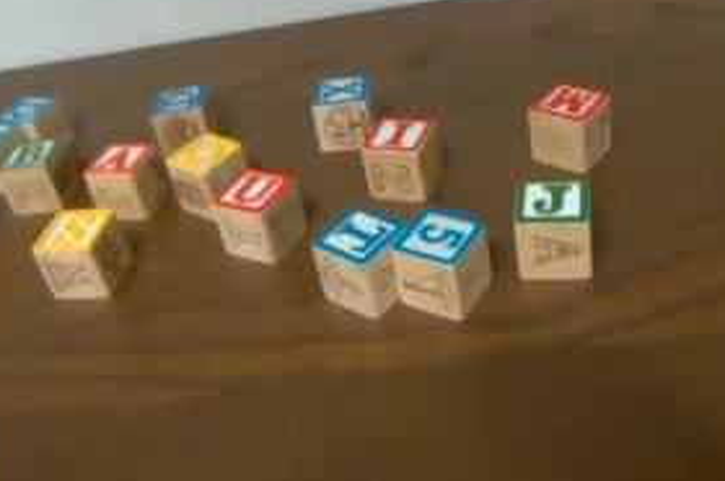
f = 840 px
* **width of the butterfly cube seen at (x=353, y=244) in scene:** 3.4 centimetres
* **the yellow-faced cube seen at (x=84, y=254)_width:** 3.8 centimetres
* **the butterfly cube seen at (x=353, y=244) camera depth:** 34.4 centimetres
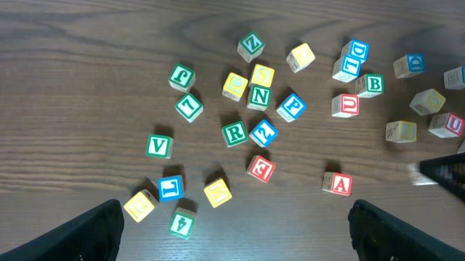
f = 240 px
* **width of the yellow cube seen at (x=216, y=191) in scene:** 3.0 centimetres
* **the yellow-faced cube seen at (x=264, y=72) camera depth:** 35.9 centimetres
